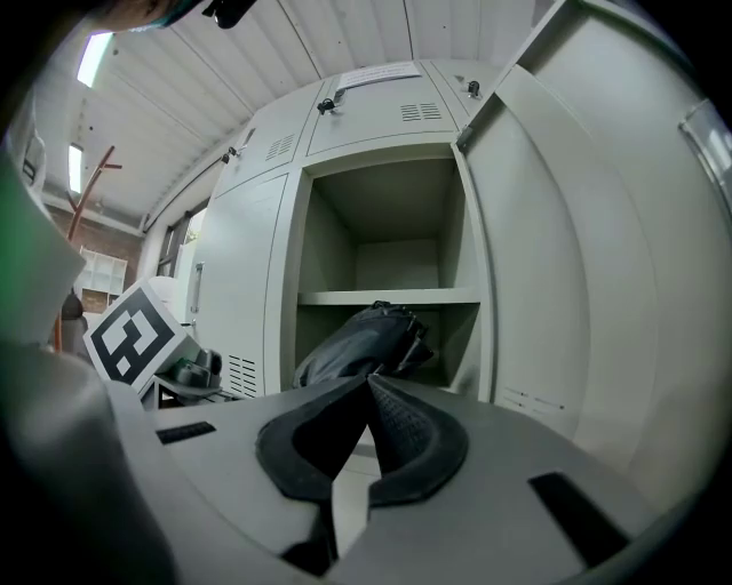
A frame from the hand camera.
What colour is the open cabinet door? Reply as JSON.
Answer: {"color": "light grey"}
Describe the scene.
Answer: A gripper faces a bank of metal lockers, one of which stands open with a shelf inside. To the left are a cube with a square black-and-white marker and a wooden stand. Bright strip lights hang from the ribbed ceiling.
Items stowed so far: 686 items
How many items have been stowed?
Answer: So far, 686 items have been stowed.
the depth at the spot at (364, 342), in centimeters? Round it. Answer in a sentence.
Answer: The camera's distance to the spot at (364, 342) comes out to 14 cm.
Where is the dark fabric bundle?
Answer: It is in the lower compartment of the open cabinet, below the shelf.
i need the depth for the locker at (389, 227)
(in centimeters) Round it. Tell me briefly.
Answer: The locker at (389, 227) is at a depth of 52 cm.
